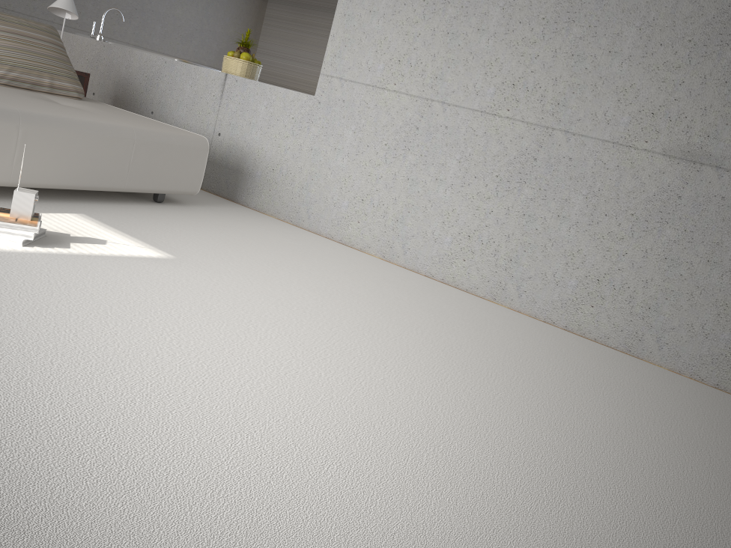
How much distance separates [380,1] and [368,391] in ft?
10.8

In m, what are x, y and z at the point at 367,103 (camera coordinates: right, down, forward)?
(0.01, -1.25, 4.79)

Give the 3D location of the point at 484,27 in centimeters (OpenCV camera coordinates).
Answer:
(79, -164, 430)

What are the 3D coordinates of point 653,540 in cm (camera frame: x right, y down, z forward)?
(83, 76, 198)

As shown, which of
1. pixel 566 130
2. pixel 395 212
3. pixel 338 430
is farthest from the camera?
pixel 395 212

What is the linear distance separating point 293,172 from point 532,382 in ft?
9.25

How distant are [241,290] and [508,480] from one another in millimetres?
1642

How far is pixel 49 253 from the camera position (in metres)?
3.01

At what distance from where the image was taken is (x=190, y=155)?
15.2 feet

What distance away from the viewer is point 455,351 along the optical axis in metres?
3.18

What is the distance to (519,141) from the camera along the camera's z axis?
4241 millimetres

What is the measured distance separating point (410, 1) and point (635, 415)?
3119 millimetres

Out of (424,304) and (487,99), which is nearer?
(424,304)

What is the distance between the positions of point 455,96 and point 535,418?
99.7 inches

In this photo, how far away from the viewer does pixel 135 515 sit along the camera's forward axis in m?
1.48

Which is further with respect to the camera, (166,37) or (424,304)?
(166,37)

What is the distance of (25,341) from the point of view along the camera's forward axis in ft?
6.97

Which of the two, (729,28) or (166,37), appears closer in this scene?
(729,28)

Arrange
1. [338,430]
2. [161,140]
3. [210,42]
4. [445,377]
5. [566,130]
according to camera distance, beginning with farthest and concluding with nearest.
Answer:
[210,42] → [161,140] → [566,130] → [445,377] → [338,430]

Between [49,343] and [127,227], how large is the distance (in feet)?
5.73

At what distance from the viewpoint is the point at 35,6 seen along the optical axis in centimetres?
727

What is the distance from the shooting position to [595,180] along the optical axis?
4.02 m

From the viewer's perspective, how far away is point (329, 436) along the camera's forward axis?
206 cm
